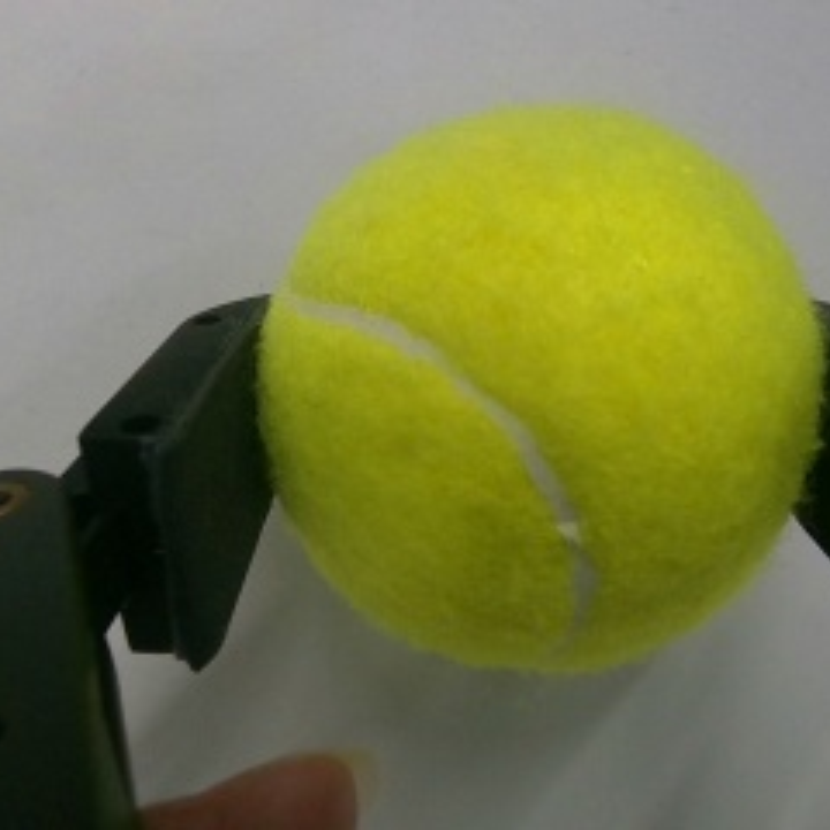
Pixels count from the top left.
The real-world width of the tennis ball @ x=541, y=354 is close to 6.6 cm.
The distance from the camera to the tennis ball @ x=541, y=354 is 7.4 cm.
